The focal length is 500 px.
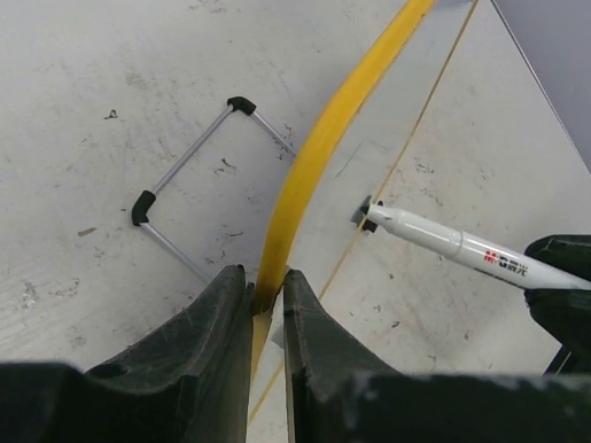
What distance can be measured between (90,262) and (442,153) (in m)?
0.41

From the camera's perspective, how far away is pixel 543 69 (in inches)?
32.62

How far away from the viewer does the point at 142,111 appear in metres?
0.38

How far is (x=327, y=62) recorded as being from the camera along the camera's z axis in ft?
1.69

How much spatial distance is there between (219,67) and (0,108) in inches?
7.16

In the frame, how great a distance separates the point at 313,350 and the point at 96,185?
0.30 metres

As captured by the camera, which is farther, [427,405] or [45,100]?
[45,100]

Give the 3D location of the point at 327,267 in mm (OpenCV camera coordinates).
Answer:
(27, 40, 432)

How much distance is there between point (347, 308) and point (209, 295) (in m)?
0.33

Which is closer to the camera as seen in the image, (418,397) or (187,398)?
(418,397)

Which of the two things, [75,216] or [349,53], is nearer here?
[75,216]

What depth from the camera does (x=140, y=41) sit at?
0.40m

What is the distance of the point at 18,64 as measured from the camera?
33.6 centimetres

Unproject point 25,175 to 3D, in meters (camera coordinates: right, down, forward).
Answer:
(-0.176, -0.030, 0.317)

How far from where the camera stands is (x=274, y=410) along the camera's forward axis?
364 millimetres

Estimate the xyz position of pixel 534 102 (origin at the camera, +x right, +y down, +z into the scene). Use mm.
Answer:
(354, -176, 743)

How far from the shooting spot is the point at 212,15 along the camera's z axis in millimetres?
449

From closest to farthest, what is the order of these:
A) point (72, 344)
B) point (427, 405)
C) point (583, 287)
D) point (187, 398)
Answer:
point (427, 405)
point (187, 398)
point (583, 287)
point (72, 344)

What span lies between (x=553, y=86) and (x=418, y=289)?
543 millimetres

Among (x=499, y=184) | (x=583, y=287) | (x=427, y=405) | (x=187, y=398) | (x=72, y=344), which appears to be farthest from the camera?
(x=499, y=184)

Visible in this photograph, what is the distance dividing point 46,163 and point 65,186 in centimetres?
2.0

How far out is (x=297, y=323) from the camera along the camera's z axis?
0.324ft

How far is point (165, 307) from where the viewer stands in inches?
13.46
